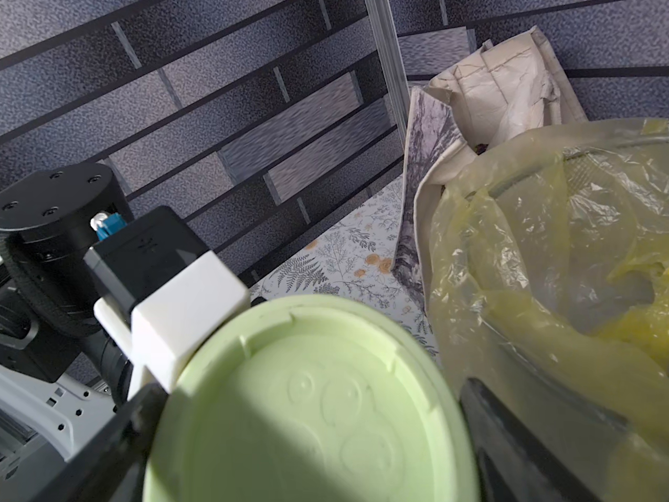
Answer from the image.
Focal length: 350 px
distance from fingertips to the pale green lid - 1.5 centimeters
